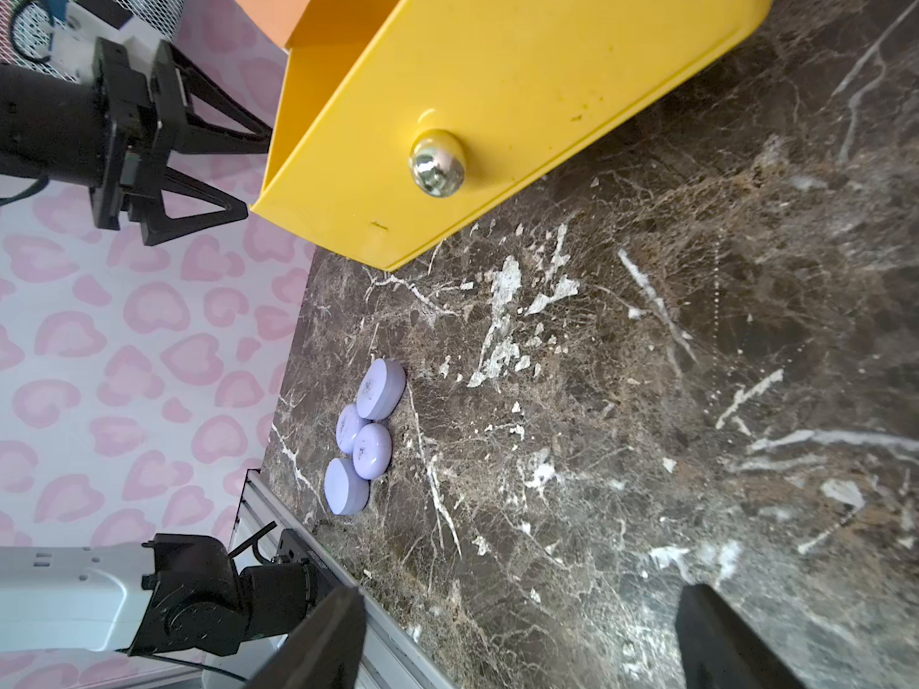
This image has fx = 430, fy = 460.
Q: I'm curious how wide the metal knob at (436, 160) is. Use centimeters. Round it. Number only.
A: 2
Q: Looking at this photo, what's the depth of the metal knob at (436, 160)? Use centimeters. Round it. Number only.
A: 16
